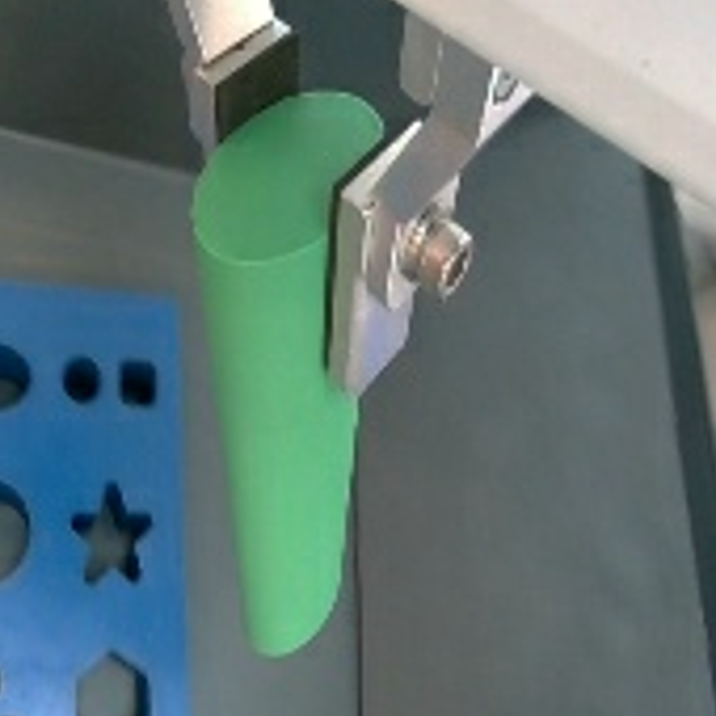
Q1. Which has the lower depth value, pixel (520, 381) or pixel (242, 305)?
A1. pixel (242, 305)

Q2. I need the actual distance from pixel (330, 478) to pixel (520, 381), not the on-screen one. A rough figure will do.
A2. 31 cm

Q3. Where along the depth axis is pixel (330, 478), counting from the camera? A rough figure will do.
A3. 17 cm

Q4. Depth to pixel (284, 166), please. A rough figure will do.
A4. 13 cm

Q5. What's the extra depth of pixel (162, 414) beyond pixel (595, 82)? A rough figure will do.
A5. 31 cm

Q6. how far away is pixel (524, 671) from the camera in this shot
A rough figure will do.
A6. 41 cm

